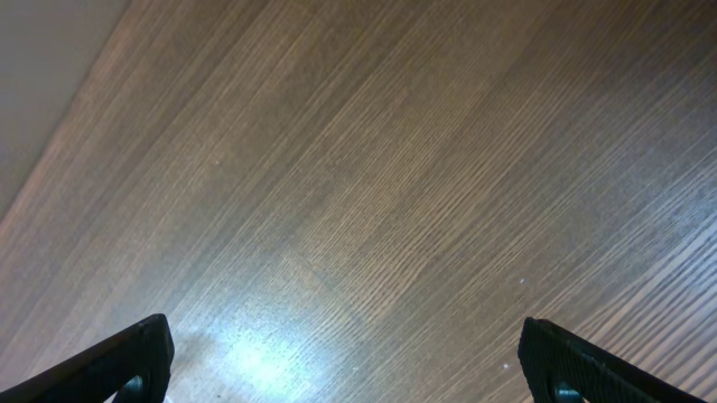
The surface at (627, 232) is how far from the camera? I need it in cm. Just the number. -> 25.7
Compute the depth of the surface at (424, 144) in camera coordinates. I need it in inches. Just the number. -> 11.5
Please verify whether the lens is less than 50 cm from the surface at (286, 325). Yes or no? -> yes
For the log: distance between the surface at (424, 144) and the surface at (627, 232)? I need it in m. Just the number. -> 0.159
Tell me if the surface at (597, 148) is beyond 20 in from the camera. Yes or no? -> no
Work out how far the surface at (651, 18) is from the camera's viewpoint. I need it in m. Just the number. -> 0.253
